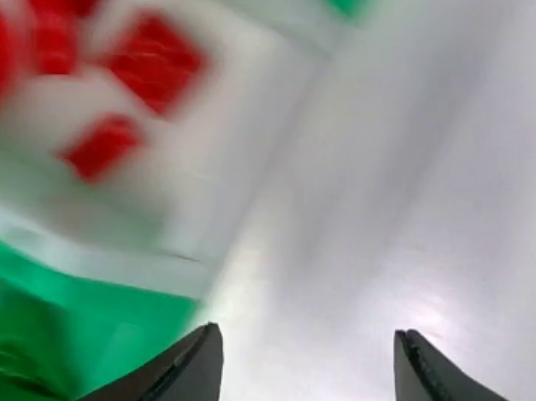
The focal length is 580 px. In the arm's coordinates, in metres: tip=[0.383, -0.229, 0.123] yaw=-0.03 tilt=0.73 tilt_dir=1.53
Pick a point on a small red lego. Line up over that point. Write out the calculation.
Small red lego: at (155, 61)
Where the gripper would land: (315, 270)
Error right in the picture ≈ -0.063 m
Error up in the picture ≈ 0.086 m
Picture right, in the arm's axes = (cos(yaw), sin(yaw)) = (cos(-0.03), sin(-0.03)) = (1.000, -0.030)
Picture up, in the arm's axes = (-sin(yaw), cos(yaw)) = (0.030, 1.000)
Move = error right × picture right + error up × picture up = -0.063 × (1.000, -0.030) + 0.086 × (0.030, 1.000) = (-0.060, 0.088) m
Goal = tip + move = (0.383, -0.229) + (-0.060, 0.088) = (0.323, -0.141) m
Length of the move = √((-0.060)² + 0.088²) = 0.107 m
Lined up to begin with (within 0.02 m)? 0.107 ≥ 0.02, so no
